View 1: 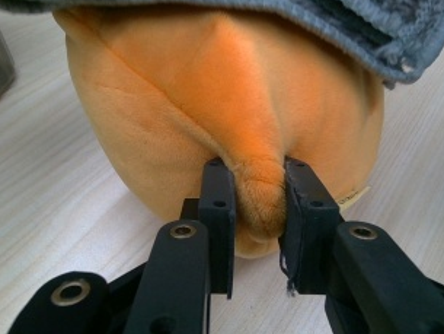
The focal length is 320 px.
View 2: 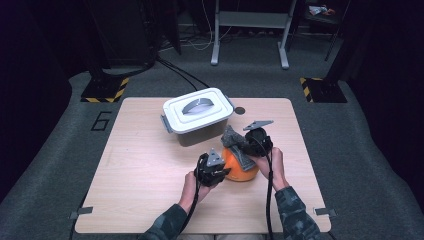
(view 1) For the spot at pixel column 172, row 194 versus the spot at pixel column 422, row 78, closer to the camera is the spot at pixel column 172, row 194.
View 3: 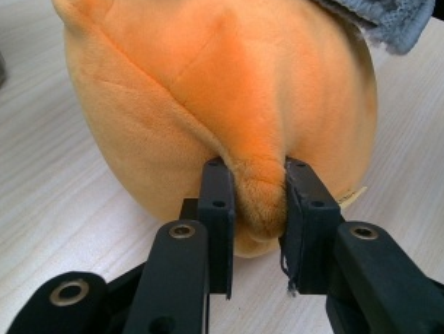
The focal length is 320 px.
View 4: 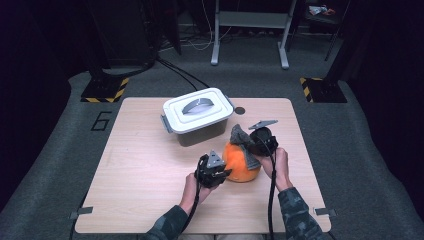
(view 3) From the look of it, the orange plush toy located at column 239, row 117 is 9 centimetres from the camera.
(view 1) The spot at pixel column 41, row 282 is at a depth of 15 centimetres.
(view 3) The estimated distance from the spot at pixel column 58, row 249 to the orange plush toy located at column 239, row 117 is 13 centimetres.
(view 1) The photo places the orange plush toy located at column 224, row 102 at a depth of 9 centimetres.
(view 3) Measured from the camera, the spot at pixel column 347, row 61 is 11 centimetres away.
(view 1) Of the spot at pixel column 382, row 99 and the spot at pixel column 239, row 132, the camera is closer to the spot at pixel column 239, row 132.
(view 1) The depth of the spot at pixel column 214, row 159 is 10 centimetres.
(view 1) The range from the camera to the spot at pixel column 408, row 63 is 10 centimetres.
